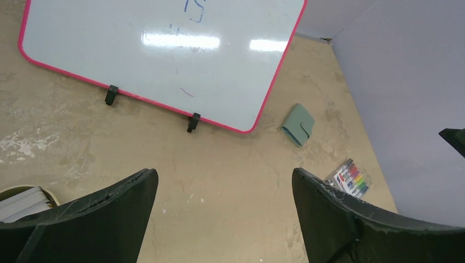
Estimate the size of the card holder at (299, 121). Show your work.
Real size ≈ 8.2 cm
Edges: (288, 114), (310, 136)
Size in pixels = sqrt((310 - 288)^2 + (136 - 114)^2) = 31 px
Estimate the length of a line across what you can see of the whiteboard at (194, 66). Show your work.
Real size ≈ 40.5 cm
Edges: (43, 66), (279, 66)
Size in pixels = 279 - 43 = 236 px
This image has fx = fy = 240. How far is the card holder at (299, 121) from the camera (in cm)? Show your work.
Distance from the camera = focal length * real size / size in pixels = 240 * 8.2 / 31 = 63.5 cm
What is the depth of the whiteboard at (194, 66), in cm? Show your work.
Distance from the camera = focal length * real size / size in pixels = 240 * 40.5 / 236 = 41.2 cm
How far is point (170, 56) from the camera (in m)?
0.412
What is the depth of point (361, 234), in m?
0.069
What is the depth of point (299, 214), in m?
0.130
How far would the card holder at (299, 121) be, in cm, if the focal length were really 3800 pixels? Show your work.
Distance from the camera = focal length * real size / size in pixels = 3800 * 8.2 / 31 = 1005.2 cm
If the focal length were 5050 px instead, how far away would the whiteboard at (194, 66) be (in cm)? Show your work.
Distance from the camera = focal length * real size / size in pixels = 5050 * 40.5 / 236 = 866.6 cm
